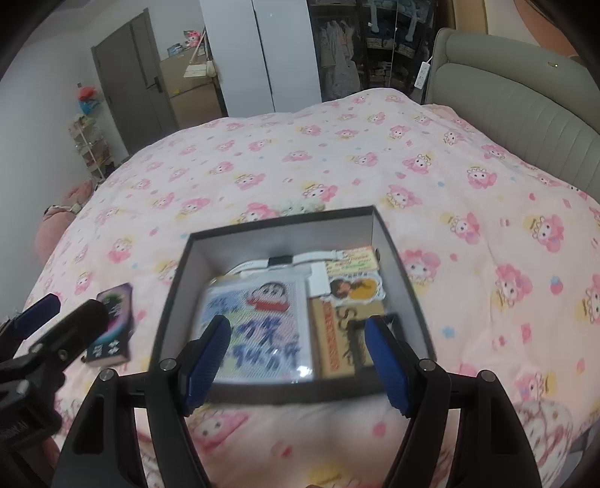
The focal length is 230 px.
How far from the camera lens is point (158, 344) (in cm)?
22.3

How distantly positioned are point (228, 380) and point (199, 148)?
919 millimetres

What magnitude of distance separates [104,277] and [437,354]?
0.693 metres

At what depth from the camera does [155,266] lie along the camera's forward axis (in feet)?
1.434

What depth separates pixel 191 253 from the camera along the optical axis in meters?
0.340

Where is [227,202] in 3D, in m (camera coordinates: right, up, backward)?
(-0.170, 0.129, -0.541)

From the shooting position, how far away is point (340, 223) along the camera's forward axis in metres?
0.344

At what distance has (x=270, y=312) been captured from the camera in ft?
0.973

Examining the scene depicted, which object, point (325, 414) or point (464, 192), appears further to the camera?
point (464, 192)

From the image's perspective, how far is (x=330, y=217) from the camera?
338 millimetres

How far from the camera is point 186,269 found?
0.318 m

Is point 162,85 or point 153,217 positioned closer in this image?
point 153,217

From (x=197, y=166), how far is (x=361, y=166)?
55.3 cm

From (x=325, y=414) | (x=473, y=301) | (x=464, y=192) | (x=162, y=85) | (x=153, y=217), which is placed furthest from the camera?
(x=162, y=85)

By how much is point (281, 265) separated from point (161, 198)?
0.519 m

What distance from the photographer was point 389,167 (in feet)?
1.801

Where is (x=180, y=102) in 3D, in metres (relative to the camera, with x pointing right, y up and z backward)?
(-1.029, 1.347, -1.516)

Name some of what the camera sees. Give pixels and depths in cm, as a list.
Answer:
- box (387, 241): 28.9 cm
- white watch (281, 261): 38.4 cm
- sticker card (356, 287): 33.1 cm
- yellow-brown book (334, 338): 28.4 cm
